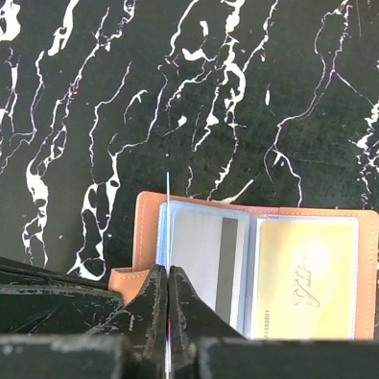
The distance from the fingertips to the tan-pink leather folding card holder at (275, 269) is 4 inches.
